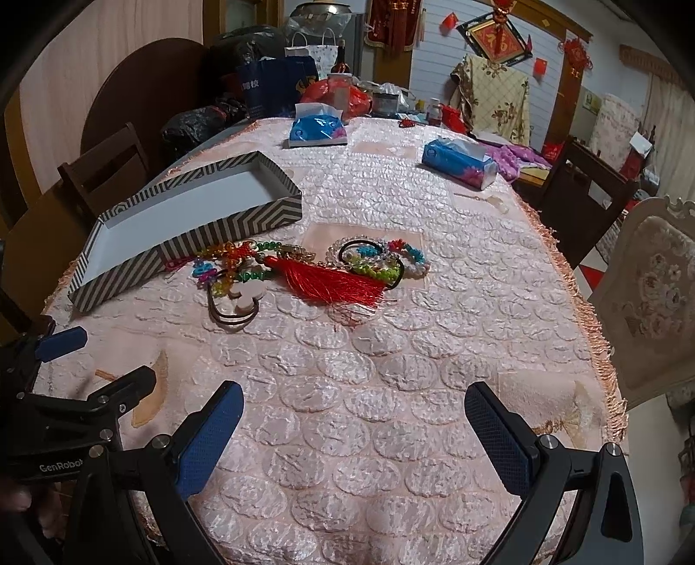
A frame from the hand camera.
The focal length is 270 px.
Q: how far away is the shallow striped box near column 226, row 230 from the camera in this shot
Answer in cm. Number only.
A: 27.1
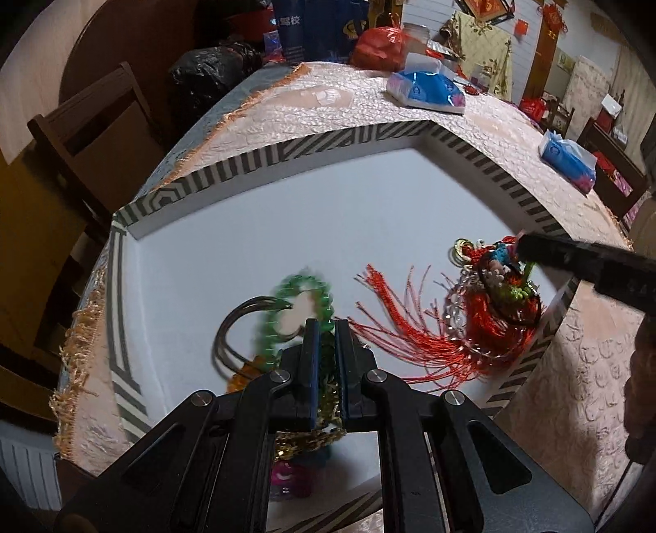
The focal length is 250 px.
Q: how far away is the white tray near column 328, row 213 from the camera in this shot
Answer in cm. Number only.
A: 18.7
